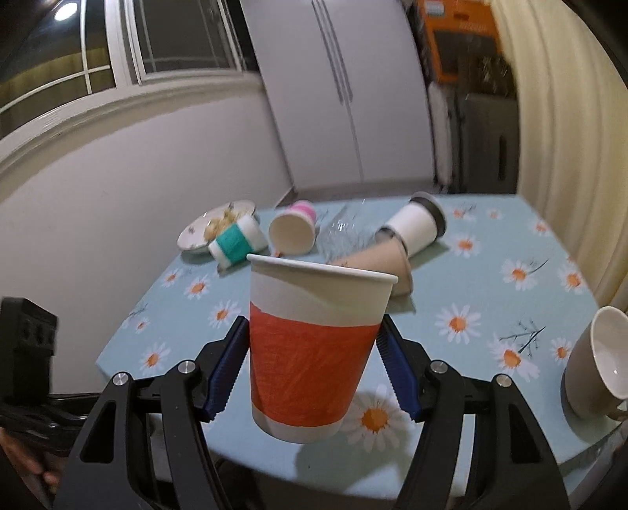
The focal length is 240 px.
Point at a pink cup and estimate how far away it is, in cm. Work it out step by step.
Location: (293, 227)
Edges: (269, 227), (315, 228)
Span in pixels = sqrt((315 - 269)**2 + (228 - 227)**2) = 46 px
True span ~ 7.4 cm
Depth = focal length * true span / span in pixels = 240 * 7.4 / 46 = 38.6 cm
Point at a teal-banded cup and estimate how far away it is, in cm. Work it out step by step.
Location: (243, 238)
Edges: (212, 255), (260, 228)
Span in pixels = sqrt((260 - 212)**2 + (255 - 228)**2) = 55 px
True span ~ 9.3 cm
Depth = focal length * true span / span in pixels = 240 * 9.3 / 55 = 40.6 cm
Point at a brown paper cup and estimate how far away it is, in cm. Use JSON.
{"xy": [384, 257], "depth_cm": 24.7}
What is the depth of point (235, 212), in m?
0.563
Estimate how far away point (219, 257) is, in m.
0.387
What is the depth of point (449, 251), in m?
0.312
